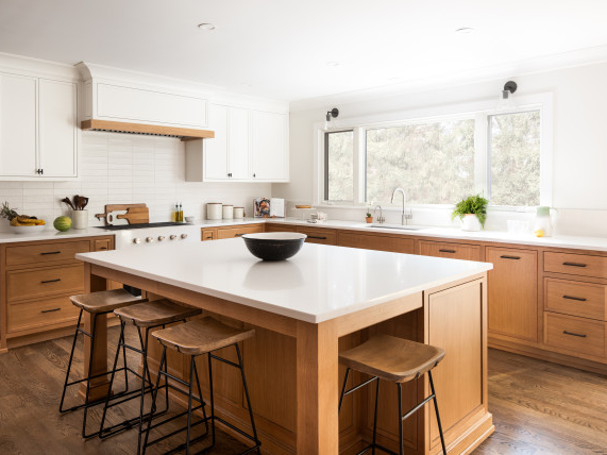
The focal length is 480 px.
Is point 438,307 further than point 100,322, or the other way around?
point 100,322

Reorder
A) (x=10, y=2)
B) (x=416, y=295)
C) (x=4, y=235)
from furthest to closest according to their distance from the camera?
(x=4, y=235) → (x=10, y=2) → (x=416, y=295)

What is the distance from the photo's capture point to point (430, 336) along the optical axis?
2254mm

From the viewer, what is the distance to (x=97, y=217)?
5.13 meters

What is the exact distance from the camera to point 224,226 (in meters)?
5.63

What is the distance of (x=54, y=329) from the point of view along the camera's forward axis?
4.34m

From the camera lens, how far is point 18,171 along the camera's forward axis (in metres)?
4.32

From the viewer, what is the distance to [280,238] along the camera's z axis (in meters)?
2.79

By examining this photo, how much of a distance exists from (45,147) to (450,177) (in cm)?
402

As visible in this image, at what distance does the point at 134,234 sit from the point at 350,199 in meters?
2.68

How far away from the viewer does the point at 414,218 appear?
5403 mm

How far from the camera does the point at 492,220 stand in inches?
188

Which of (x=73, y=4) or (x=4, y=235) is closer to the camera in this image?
(x=73, y=4)

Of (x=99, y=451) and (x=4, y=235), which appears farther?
(x=4, y=235)

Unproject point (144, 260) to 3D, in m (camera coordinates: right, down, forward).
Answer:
(-0.92, 0.19, 2.78)

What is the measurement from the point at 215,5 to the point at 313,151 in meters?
3.37

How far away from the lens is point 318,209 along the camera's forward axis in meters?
6.34

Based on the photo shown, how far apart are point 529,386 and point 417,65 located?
2881 millimetres

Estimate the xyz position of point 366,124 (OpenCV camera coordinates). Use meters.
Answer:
(0.75, -1.23, 5.79)

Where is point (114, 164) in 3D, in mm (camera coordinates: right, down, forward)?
(-2046, -684, 5227)

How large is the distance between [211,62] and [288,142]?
7.65 ft

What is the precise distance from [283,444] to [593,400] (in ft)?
6.92

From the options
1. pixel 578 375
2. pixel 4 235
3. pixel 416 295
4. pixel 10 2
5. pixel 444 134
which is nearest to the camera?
pixel 416 295
